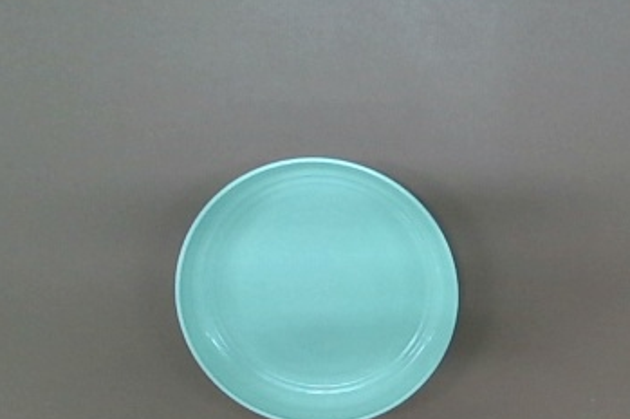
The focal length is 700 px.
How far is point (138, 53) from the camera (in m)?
0.47
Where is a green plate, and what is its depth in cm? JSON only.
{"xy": [316, 286], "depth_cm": 51.1}
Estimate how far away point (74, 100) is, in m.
0.47
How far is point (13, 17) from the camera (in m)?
0.46
